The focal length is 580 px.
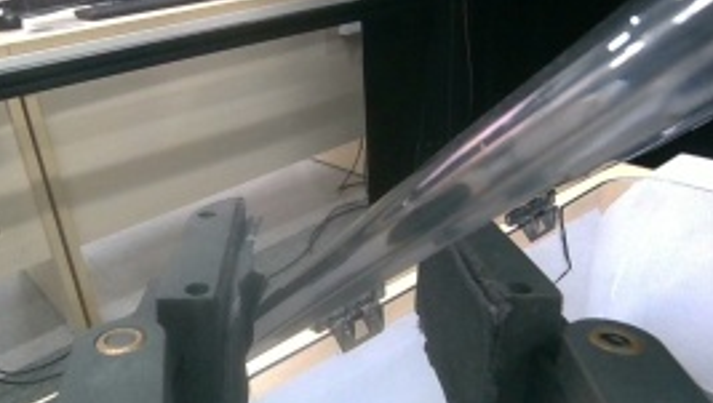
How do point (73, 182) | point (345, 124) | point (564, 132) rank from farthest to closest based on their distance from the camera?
point (345, 124) > point (73, 182) > point (564, 132)

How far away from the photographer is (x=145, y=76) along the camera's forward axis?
1327 mm

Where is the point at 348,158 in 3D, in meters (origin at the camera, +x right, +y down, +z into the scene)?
(-0.037, -0.158, 2.179)

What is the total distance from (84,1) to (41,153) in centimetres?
49.1

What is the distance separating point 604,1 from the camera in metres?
1.25

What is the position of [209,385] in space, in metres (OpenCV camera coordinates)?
(-0.020, 0.025, 0.077)

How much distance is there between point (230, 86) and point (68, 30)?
16.81 inches

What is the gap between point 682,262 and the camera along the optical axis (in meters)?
0.28

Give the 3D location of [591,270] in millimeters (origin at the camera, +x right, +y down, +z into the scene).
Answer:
(113, 34, 299)

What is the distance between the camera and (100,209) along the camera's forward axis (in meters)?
1.35

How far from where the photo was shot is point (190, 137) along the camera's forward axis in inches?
57.38

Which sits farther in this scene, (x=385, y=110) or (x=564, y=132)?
(x=385, y=110)

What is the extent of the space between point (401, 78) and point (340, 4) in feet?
0.90

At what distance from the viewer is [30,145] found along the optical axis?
1.18 m

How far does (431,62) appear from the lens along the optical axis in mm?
1424

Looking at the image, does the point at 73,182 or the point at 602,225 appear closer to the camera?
the point at 602,225

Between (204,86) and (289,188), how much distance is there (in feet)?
2.51

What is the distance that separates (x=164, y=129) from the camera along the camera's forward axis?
1.40 metres

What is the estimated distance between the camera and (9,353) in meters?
1.33

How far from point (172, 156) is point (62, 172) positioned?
276 mm

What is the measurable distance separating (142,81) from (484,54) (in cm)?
80.4

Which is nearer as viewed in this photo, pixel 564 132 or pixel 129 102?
pixel 564 132

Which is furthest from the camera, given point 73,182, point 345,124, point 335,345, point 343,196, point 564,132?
point 343,196
